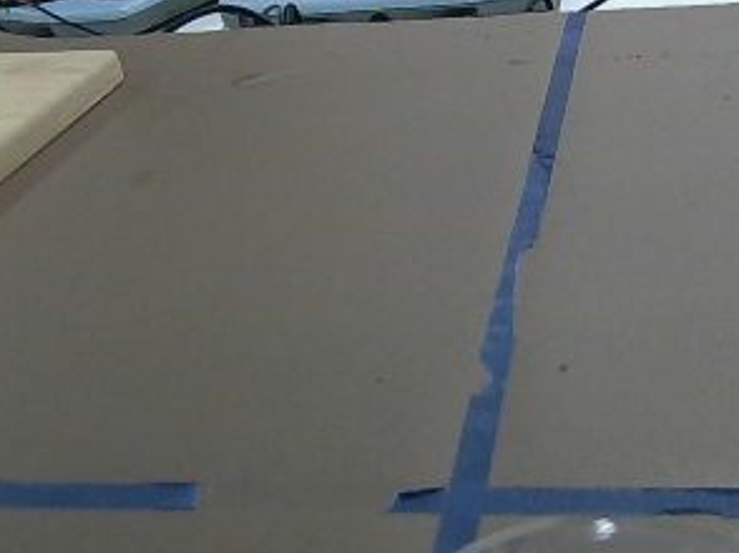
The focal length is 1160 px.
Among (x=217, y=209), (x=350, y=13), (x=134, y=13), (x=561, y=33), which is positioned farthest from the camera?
(x=134, y=13)

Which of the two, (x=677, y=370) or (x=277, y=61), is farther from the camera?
(x=277, y=61)

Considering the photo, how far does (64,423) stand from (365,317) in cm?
9.6

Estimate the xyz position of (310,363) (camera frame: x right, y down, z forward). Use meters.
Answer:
(-0.018, 0.026, 0.361)

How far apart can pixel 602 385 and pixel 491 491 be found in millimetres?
53

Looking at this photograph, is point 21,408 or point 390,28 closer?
point 21,408

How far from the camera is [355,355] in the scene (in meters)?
0.361

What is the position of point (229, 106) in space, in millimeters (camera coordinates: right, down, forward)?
(-67, -82, 568)

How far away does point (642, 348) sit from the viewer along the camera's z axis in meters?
0.342

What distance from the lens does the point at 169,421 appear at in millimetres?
345

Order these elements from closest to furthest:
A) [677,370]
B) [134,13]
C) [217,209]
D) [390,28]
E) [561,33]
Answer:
1. [677,370]
2. [217,209]
3. [561,33]
4. [390,28]
5. [134,13]

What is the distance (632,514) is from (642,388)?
0.053 meters

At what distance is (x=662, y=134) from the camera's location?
0.474 m

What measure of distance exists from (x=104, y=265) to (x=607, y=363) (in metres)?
0.197

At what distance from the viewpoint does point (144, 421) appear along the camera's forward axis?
1.139ft

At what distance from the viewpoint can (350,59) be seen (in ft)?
1.999

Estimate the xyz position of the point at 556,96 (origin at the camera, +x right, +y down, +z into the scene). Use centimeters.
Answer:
(8.6, -8.3, 52.5)

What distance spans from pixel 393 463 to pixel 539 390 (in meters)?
0.049

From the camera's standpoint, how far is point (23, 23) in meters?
1.070

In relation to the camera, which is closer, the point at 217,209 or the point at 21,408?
the point at 21,408

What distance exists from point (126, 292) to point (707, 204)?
20.9 cm

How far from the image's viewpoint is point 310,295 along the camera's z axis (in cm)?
39.8

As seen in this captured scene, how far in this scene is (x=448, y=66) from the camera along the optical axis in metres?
0.579
